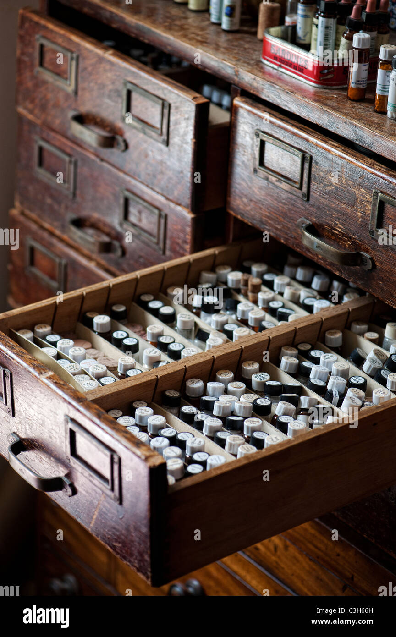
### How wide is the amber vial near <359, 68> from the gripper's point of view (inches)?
My estimate is 0.7 inches.

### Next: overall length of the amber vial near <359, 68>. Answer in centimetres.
Approximately 6.3 centimetres.

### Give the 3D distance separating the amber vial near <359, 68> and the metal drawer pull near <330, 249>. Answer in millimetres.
Just about 168 millimetres.

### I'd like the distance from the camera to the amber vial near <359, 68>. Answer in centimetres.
Approximately 121.4 centimetres.

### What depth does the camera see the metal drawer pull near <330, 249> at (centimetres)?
Approximately 122.2 centimetres.

